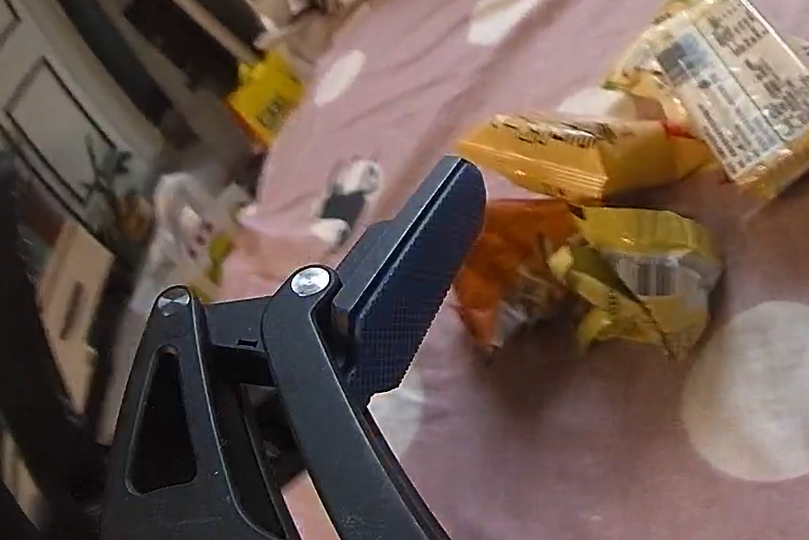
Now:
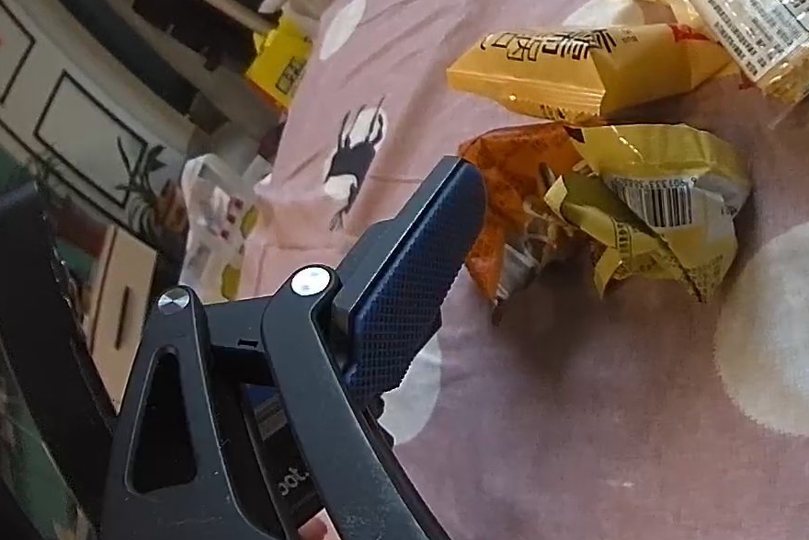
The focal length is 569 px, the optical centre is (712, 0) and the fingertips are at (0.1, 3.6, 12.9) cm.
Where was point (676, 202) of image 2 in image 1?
[661, 276]
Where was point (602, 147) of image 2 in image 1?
[601, 225]
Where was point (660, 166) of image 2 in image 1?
[649, 245]
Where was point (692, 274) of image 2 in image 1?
[669, 338]
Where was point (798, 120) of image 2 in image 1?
[769, 214]
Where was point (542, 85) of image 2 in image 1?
[549, 166]
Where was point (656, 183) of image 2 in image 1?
[645, 259]
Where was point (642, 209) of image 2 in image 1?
[630, 279]
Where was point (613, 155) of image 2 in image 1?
[609, 232]
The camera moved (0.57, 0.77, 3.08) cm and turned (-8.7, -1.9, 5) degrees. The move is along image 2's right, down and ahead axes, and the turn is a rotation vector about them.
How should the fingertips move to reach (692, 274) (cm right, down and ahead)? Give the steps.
Match in image 1: (669, 338)
Lens distortion: too large to triangulate
Depth by eye ≈ 15.6 cm
Right of the camera ≈ -0.6 cm
Down from the camera ≈ 8.2 cm
From the fingertips = (right, down, depth) − fingertips = (-0.6, 8.2, 15.6) − (0.1, 3.6, 12.9) = (-0.7, 4.6, 2.7) cm
Between the fingers? no
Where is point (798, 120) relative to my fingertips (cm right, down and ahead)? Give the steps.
Match in image 1: (769, 214)
Lens distortion: small
Corrected for the turn = (769, 214) rotated by (8.7, 1.9, -5) degrees = (799, 115)
Parallax in y = 115 − 120 = -5 px, too small to triangulate
Depth by eye ≈ 20.5 cm
Right of the camera = (x − centre x) × depth ÷ focal length = (798 − 712) × 20.5 ÷ 569 = 3.1 cm
Down from the camera = (y − centre y) × depth ÷ focal length = (120 − 0) × 20.5 ÷ 569 = 4.3 cm
From the fingertips = (right, down, depth) − fingertips = (3.1, 4.3, 20.5) − (0.1, 3.6, 12.9) = (3.0, 0.7, 7.6) cm
Between the fingers? no
